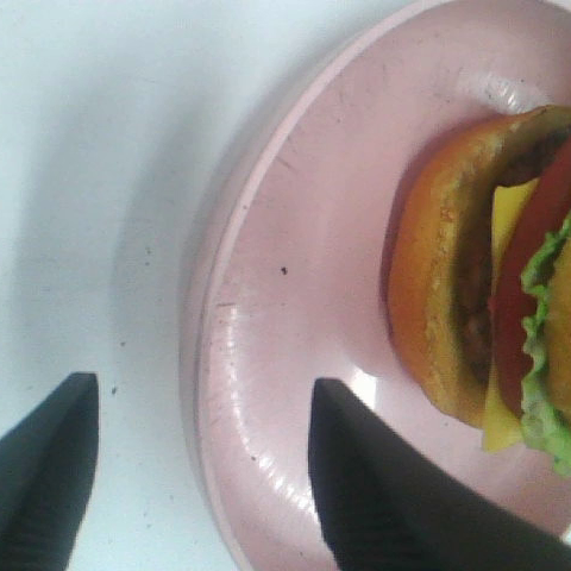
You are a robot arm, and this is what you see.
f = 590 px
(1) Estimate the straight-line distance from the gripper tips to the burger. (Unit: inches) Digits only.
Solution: 3.5
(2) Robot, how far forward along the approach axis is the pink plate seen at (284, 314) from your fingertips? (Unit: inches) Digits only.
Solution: 2.2
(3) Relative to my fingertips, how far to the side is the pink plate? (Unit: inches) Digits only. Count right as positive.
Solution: 0.9
